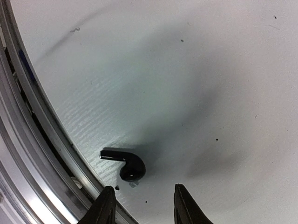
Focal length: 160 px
1. Which way, and how far, should the hand shift sideways to be centered on the aluminium rail seen at <32, 135>?
a: 3.6 in left b: 3.6 in right
a
2. How far away along the pointing direction is the aluminium rail seen at <32, 135> from the gripper fingertips?
a: 1.2 in b: 2.3 in
a
3. gripper cam: up or down to line up with the aluminium rail seen at <32, 135>?
a: down b: up
b
